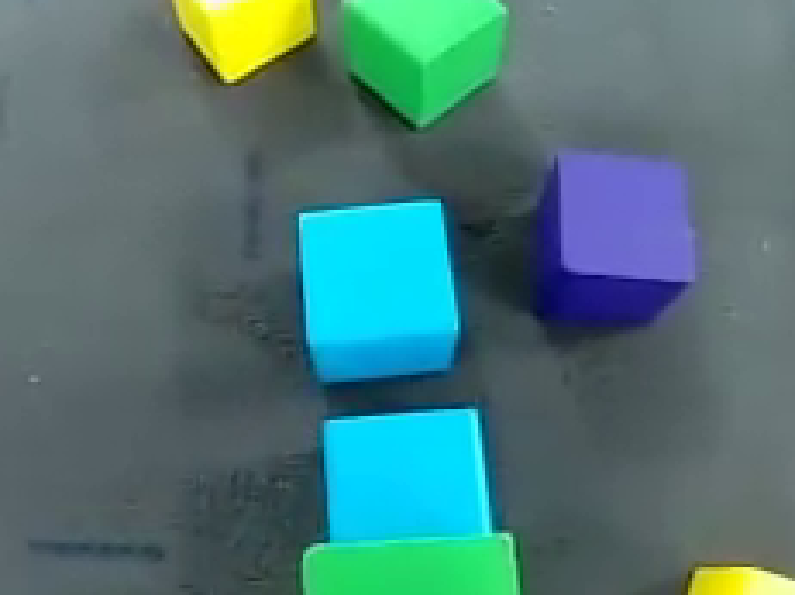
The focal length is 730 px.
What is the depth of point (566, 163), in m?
0.155
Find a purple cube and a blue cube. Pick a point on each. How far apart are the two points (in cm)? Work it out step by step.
Purple cube: at (617, 245), depth ≈ 15.0 cm
Blue cube: at (380, 314), depth ≈ 14.4 cm
Difference across the image ≈ 5.2 cm
Depth difference = 15.0 − 14.4 = 0.6 cm
Straight-line distance = √(difference across the image² + depth difference²) = √(5.2² + 0.6²) = 5.2 cm
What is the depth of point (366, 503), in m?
0.133
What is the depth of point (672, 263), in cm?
14.9
